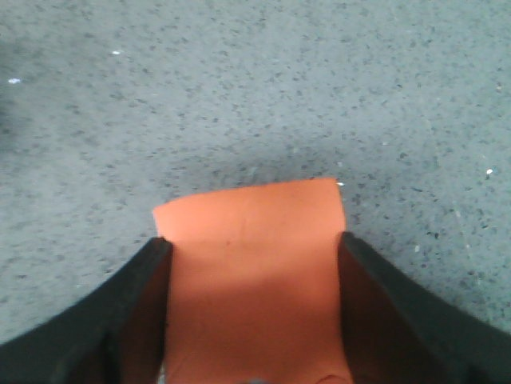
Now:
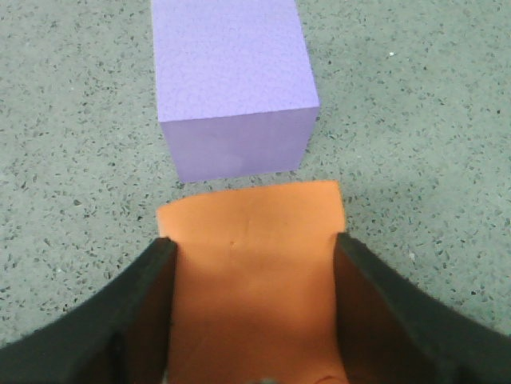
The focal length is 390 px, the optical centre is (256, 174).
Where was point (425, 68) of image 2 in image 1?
[148, 70]
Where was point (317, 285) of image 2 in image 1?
moved
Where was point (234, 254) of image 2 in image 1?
moved
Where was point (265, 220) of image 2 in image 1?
moved
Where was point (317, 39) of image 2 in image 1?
[31, 37]
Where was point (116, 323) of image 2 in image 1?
on the gripper
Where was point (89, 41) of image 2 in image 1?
out of view
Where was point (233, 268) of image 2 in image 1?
moved
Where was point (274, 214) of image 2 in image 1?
moved
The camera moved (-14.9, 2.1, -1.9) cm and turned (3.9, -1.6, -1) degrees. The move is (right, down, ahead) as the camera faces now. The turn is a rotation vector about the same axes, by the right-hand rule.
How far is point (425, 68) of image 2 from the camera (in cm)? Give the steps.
Same point in image 1: (148, 70)
Lens distortion: small
Corrected for the turn = (148, 70) rotated by (-3.9, 1.6, 1) degrees = (163, 97)
Parallax in x = 163 − 425 = -262 px
Pixels from centre = 163 − 256 = -93 px
Depth = (focal length × move right − pixels from centre × move ahead) / parallax = (390 × (-14.9) − (-93) × (-1.9)) / (-262) = (-5811 − 176.7) / (-262) = -5987.7 / (-262) = 22.9 cm
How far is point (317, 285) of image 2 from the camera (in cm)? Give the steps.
Same point in image 1: it moved, so can't triangulate
Depth ≈ 11.3 cm
